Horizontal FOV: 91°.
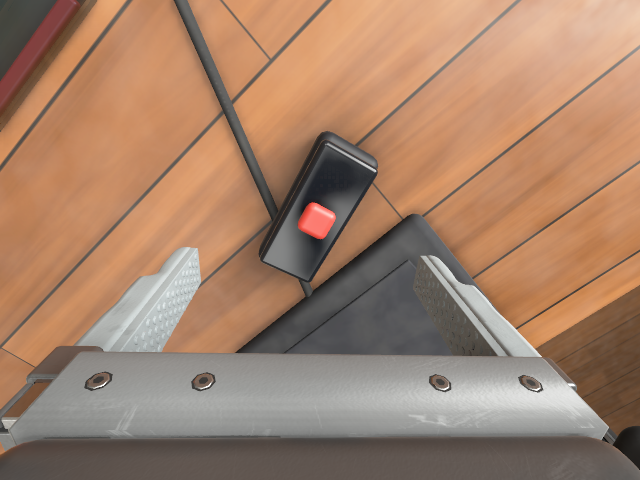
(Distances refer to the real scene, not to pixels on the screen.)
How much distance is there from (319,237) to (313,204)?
0.077 ft

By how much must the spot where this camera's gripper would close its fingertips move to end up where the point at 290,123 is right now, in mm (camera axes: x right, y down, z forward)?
(-16, -98, 63)

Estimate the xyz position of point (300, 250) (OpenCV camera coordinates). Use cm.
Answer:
(-1.4, 0.8, 23.0)

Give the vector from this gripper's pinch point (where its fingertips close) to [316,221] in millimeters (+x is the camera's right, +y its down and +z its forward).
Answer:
(3, -27, 49)

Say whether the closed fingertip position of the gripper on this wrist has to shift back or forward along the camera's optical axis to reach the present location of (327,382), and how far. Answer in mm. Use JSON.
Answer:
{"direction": "back", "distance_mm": 96}

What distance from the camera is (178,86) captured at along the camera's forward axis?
0.213 meters

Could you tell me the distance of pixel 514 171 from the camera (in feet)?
0.814

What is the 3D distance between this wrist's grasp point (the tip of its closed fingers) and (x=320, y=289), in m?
0.113

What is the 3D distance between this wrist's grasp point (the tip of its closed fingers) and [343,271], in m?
0.107

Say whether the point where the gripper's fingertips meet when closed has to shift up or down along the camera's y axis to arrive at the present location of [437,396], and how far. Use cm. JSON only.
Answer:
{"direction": "down", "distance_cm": 1.8}

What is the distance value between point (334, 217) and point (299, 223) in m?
0.024

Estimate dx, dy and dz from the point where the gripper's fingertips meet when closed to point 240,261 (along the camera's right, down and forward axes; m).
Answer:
(-0.062, 0.003, 0.104)

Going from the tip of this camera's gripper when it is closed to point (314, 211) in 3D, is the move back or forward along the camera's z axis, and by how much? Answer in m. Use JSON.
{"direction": "forward", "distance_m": 0.047}

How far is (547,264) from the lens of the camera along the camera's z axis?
0.283 metres

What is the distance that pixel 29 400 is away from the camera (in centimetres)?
7.0

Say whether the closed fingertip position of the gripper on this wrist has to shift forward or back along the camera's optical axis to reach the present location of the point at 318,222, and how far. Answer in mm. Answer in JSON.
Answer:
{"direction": "forward", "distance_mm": 50}

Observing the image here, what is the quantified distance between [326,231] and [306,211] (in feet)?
0.064

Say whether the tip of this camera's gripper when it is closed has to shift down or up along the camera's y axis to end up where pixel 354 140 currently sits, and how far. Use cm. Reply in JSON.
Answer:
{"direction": "up", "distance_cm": 8.8}

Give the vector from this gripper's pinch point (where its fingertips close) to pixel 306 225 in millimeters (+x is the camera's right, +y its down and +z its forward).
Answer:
(-4, -25, 50)

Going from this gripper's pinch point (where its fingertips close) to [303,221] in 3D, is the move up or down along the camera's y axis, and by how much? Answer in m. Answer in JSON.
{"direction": "up", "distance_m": 0.027}
